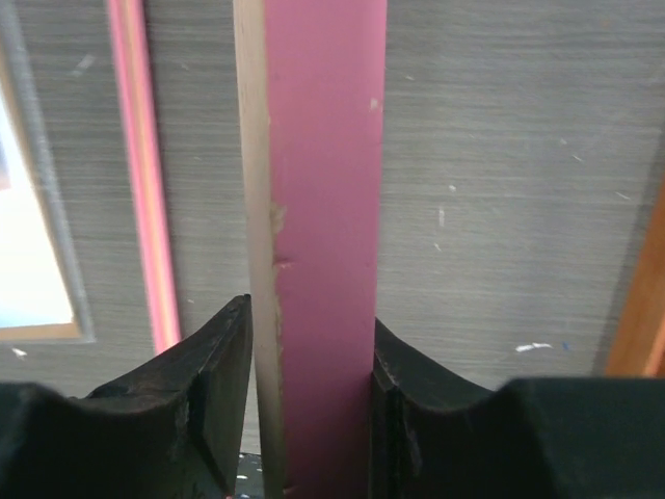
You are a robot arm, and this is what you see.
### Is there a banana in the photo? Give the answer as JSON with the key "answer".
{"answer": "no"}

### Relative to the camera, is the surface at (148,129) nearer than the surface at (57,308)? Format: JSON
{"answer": true}

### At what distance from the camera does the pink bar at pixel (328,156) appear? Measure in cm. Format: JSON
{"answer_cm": 7.9}

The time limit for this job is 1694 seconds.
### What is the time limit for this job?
The time limit is 1694 seconds.

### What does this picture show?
A black two-fingered gripper holds a long pink piece with a pale edge above a scuffed grey surface, with a thin pink strip and a pale object to the left and an orange-brown piece at the right.

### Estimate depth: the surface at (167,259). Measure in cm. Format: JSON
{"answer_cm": 39.2}

